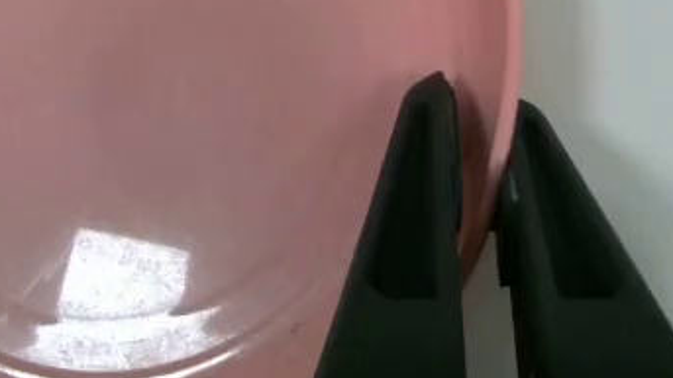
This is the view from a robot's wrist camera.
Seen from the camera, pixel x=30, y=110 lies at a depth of 16 cm.
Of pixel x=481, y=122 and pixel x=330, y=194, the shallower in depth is pixel x=481, y=122.
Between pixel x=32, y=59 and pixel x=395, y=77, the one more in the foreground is pixel x=395, y=77.
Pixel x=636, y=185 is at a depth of 12 cm.
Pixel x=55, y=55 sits 16 cm from the camera.
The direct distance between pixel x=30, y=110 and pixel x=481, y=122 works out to 11 cm.
